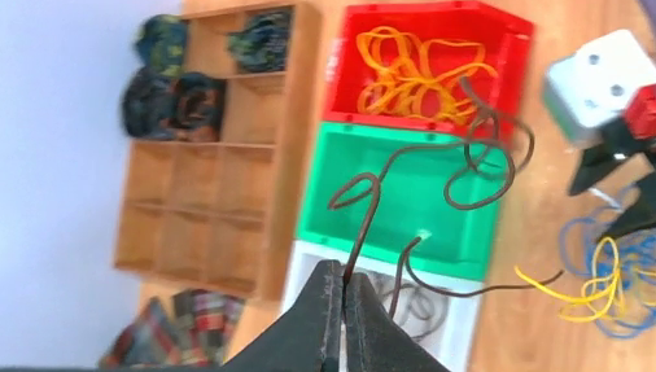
The depth of pixel <134, 322> is 0.783 m.
The depth of pixel <92, 202> is 0.736 m.
The depth of pixel <239, 56> is 0.655 m.
